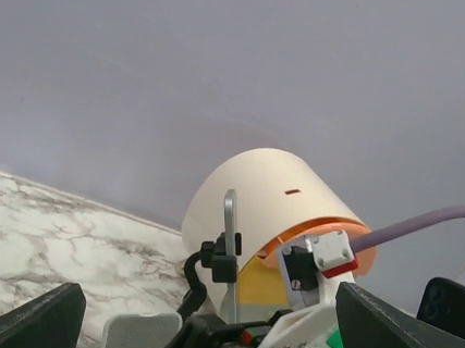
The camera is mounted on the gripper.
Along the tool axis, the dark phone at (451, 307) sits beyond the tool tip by 4.5 inches.
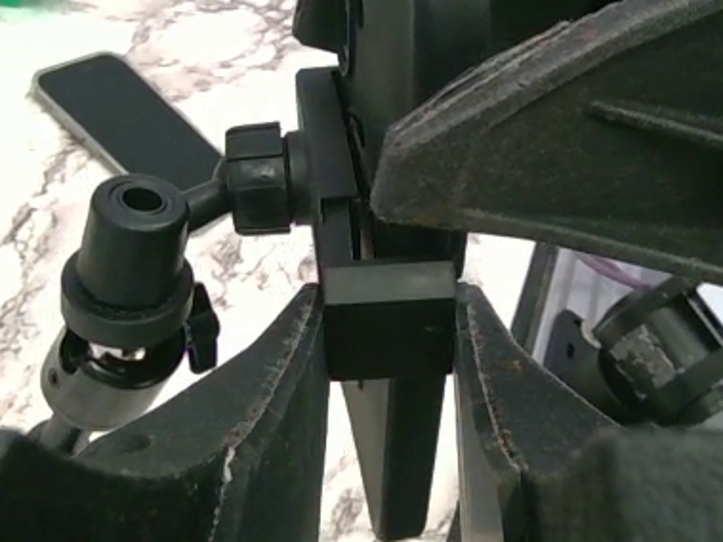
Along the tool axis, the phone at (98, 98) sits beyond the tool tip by 11.7 inches.
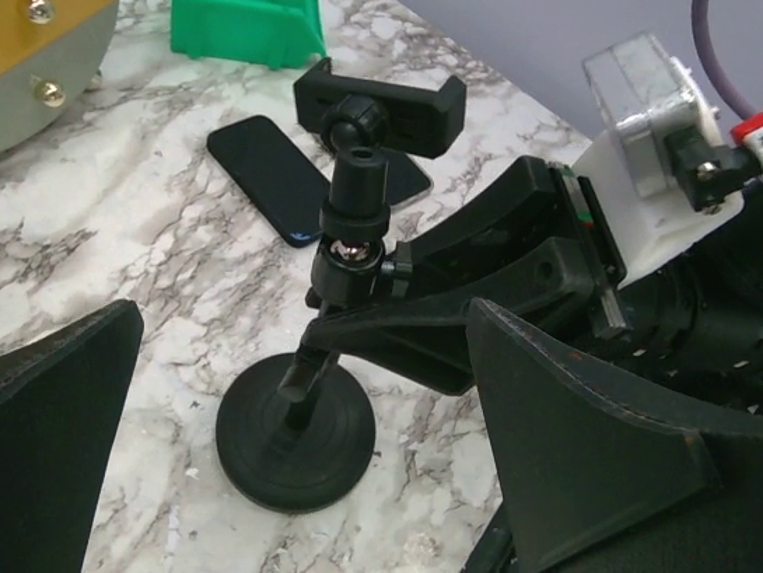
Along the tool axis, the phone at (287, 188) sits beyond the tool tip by 11.4 inches.
